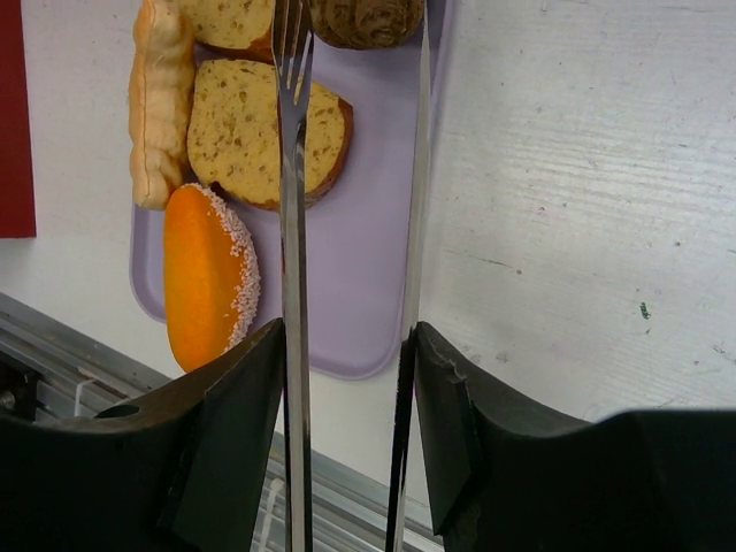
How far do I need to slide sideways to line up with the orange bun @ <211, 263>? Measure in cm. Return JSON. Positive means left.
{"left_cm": 8.6}
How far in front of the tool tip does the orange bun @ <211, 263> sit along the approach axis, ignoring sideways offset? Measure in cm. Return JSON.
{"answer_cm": 9.1}
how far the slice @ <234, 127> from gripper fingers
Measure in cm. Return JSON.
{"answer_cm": 18.6}
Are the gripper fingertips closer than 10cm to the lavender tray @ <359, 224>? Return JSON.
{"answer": false}
